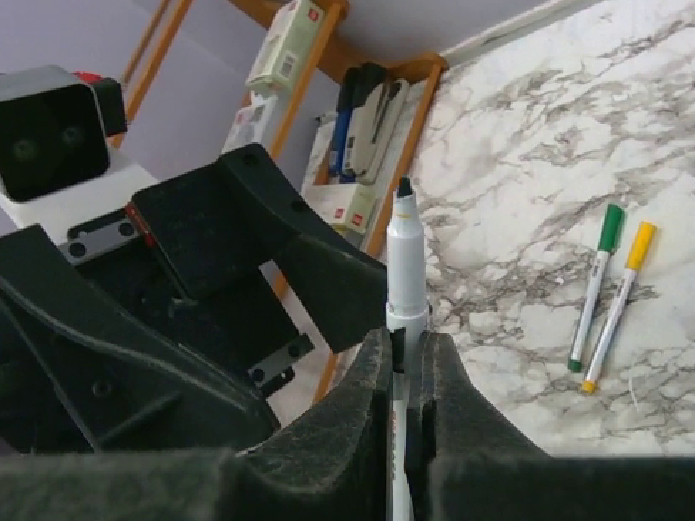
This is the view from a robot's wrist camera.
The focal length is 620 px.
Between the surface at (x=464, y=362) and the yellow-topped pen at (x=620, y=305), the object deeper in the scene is the surface at (x=464, y=362).
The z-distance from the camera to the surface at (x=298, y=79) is 0.715 m.
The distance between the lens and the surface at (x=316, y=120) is 0.914 m.
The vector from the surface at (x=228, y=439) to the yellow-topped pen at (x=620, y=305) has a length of 0.356 m.
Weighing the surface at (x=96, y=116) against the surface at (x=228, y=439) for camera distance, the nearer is the surface at (x=228, y=439).
